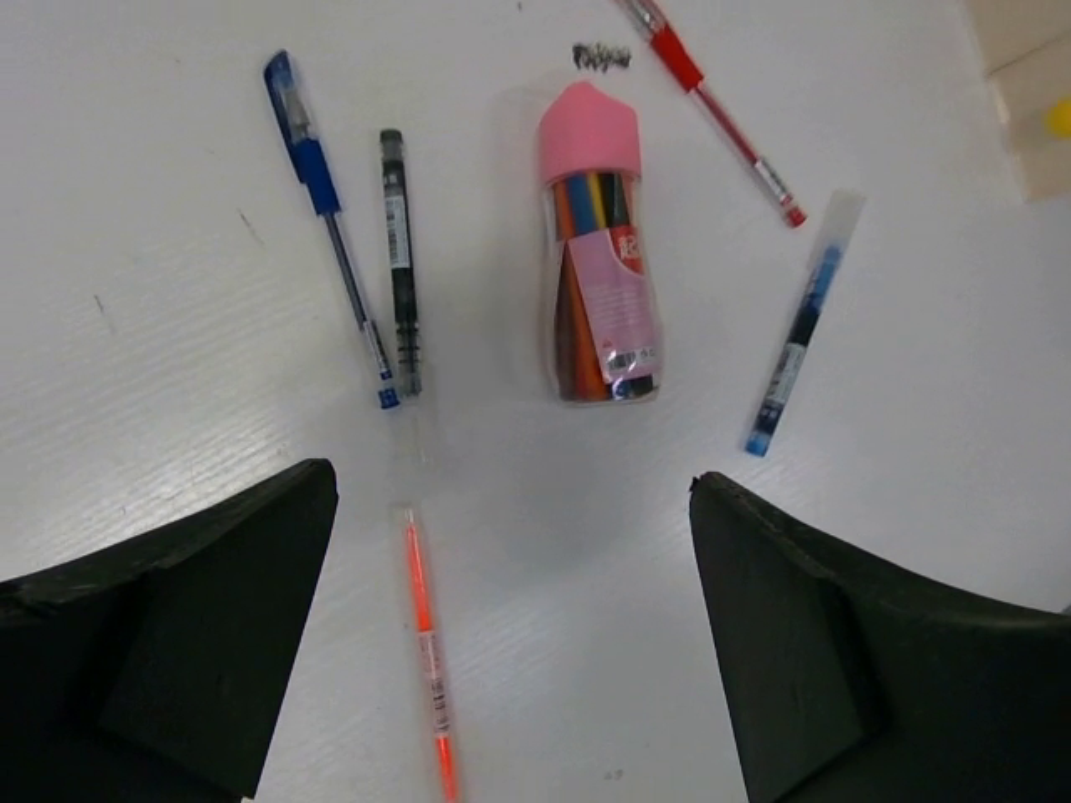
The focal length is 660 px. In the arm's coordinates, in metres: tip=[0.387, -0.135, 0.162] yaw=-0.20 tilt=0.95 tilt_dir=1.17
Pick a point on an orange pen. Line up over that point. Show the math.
Orange pen: at (419, 567)
Where the gripper would land: (435, 456)
Gap right in the image ≈ -0.006 m
Gap up in the image ≈ -0.048 m
Image right, in the arm's axes = (cos(yaw), sin(yaw)) = (cos(-0.20), sin(-0.20)) = (0.980, -0.199)
Image up, in the arm's axes = (-sin(yaw), cos(yaw)) = (0.199, 0.980)
Move = gap right × image right + gap up × image up = -0.006 × (0.980, -0.199) + (-0.048) × (0.199, 0.980) = (-0.015, -0.046) m
Target = tip + move = (0.387, -0.135) + (-0.015, -0.046) = (0.372, -0.181) m
Distance to move = √((-0.015)² + (-0.046)²) = 0.048 m
Lined up before moving (within 0.02 m)? 0.048 ≥ 0.02, so no
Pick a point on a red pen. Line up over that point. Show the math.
Red pen: at (656, 24)
Where the gripper would land: (435, 456)
Gap right in the image ≈ 0.095 m
Gap up in the image ≈ 0.199 m
Image right, in the arm's axes = (cos(yaw), sin(yaw)) = (cos(-0.20), sin(-0.20)) = (0.980, -0.199)
Image up, in the arm's axes = (-sin(yaw), cos(yaw)) = (0.199, 0.980)
Move = gap right × image right + gap up × image up = 0.095 × (0.980, -0.199) + 0.199 × (0.199, 0.980) = (0.133, 0.176) m
Target = tip + move = (0.387, -0.135) + (0.133, 0.176) = (0.520, 0.041) m
Distance to move = √(0.133² + 0.176²) = 0.221 m
Lined up before moving (within 0.02 m)? 0.221 ≥ 0.02, so no
